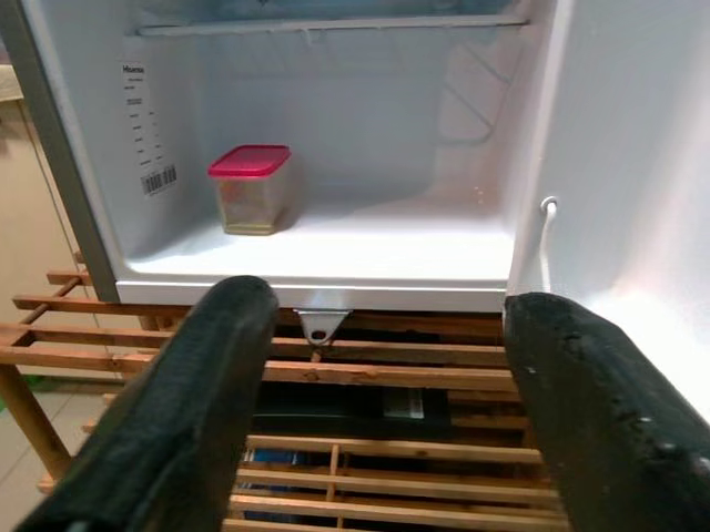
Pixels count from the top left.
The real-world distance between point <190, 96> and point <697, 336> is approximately 483 mm.
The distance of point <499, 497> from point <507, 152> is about 332 mm.
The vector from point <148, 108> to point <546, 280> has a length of 384 mm.
